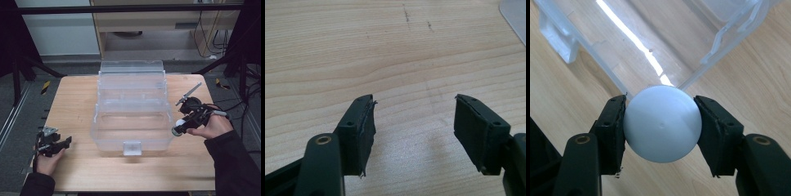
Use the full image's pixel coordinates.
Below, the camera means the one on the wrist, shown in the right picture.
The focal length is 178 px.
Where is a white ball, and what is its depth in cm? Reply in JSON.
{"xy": [662, 123], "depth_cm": 8.1}
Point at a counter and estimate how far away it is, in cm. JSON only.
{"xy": [765, 82], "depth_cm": 28.1}
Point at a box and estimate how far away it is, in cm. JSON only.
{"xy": [656, 37], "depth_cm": 29.2}
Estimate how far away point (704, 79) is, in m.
0.284
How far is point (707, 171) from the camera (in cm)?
27.3
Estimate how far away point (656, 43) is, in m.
0.291
